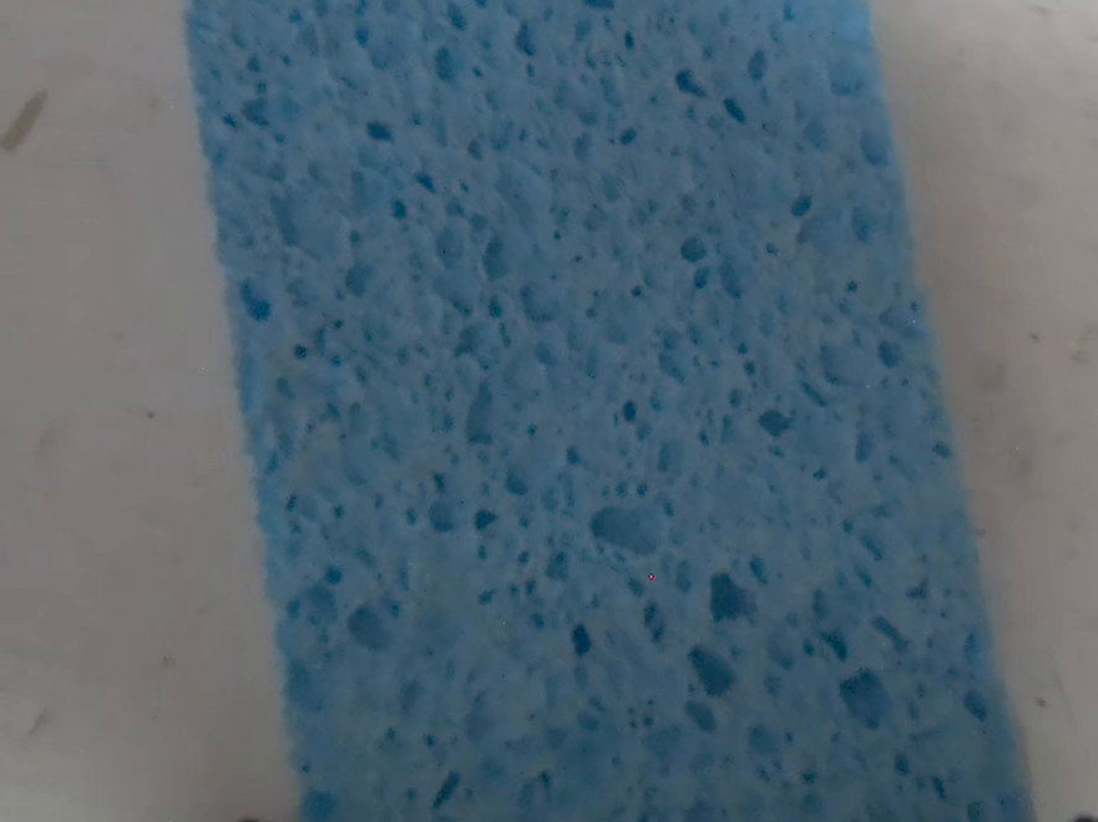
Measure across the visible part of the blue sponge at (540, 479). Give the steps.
True size ≈ 7.3 cm
Endpoints: (263, 527), (942, 410)
Apparent size = √((942 - 263)² + (527 - 410)²) = 689 px
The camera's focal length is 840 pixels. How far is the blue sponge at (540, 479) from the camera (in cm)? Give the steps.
Depth = focal length × true size / apparent size = 840 × 7.3 / 689 = 8.9 cm
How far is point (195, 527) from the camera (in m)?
0.10
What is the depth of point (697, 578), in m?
0.09
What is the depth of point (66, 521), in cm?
10.0
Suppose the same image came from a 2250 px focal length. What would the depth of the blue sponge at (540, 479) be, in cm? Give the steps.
Depth = focal length × true size / apparent size = 2250 × 7.3 / 689 = 23.8 cm
